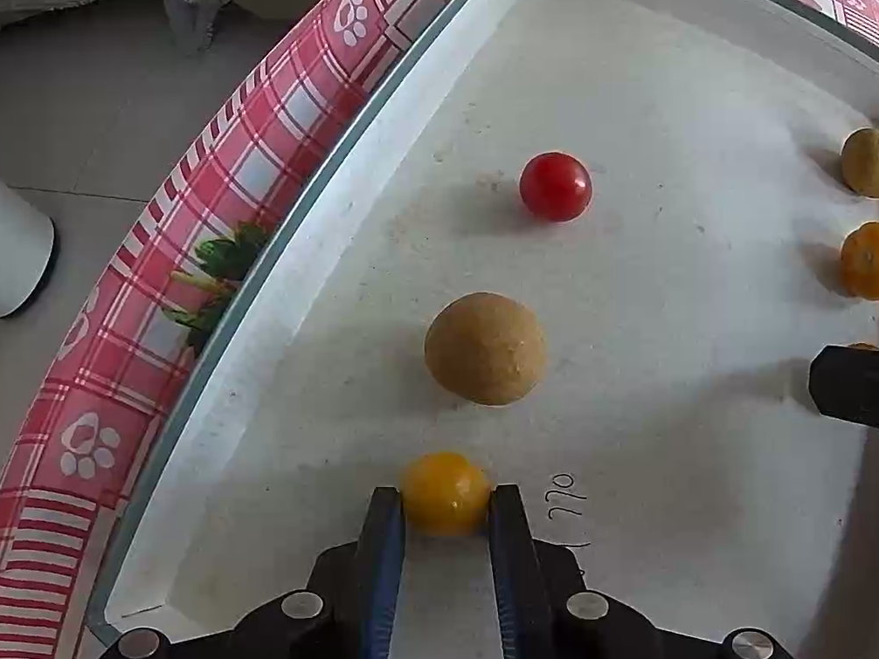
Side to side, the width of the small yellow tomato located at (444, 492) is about 20 mm.
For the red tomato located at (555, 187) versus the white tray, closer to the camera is the red tomato.
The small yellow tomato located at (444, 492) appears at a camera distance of 116 mm.
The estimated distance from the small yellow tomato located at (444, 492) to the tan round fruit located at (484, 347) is 33 mm.
